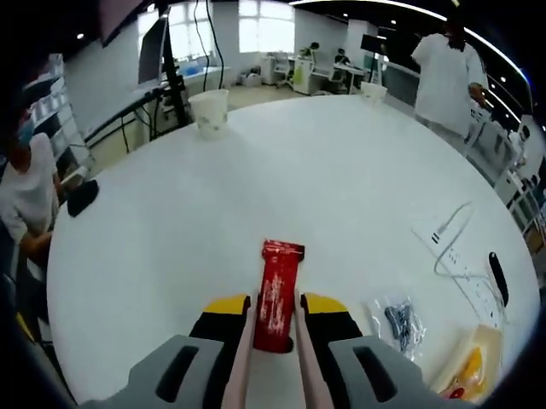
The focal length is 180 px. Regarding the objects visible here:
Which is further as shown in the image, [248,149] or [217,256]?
[248,149]

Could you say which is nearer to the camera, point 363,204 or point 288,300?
point 288,300

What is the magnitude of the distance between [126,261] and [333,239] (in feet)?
0.768

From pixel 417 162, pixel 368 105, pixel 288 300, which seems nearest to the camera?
pixel 288 300

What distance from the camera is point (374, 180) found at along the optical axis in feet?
0.775

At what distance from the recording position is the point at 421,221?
18.8cm

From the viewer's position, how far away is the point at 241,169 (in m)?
0.245

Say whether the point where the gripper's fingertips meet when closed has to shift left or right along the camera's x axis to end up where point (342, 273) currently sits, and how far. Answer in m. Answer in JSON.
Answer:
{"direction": "right", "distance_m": 0.050}

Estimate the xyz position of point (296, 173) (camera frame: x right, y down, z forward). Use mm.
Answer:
(28, -51, 239)

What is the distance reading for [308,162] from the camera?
10.07 inches

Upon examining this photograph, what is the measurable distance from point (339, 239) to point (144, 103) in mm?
526

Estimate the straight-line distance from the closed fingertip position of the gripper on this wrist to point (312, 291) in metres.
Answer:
0.029

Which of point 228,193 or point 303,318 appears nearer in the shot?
point 303,318

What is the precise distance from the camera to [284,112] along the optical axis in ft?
1.282

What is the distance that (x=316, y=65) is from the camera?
2.383 m

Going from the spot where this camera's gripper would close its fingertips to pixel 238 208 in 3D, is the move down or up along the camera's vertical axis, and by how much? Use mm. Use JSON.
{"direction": "up", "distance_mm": 58}

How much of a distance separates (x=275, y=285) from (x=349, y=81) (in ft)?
11.893

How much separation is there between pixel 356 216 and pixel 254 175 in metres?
0.138

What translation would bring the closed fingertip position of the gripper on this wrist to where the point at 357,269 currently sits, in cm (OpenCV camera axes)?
(6.7, 0.1, 2.6)

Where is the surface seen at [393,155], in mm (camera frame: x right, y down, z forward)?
(232, -110, 289)

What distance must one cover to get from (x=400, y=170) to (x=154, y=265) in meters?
0.382

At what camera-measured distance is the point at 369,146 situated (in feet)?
0.984

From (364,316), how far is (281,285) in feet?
0.267

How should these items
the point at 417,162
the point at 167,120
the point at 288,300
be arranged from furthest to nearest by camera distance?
the point at 167,120
the point at 417,162
the point at 288,300

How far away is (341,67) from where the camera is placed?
2.216 m

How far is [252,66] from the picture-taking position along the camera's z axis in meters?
3.414

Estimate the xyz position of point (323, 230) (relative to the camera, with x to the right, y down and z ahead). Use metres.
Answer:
(0.050, 0.020, 0.183)
